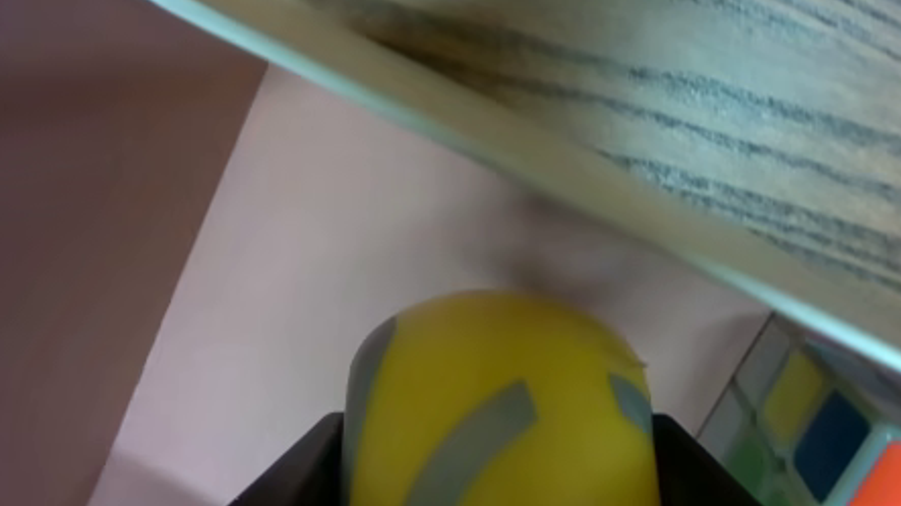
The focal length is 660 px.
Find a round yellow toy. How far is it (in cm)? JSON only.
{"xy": [503, 478], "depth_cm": 7.5}
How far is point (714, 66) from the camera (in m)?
0.146
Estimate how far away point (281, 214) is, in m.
0.164
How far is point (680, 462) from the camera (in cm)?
7.7
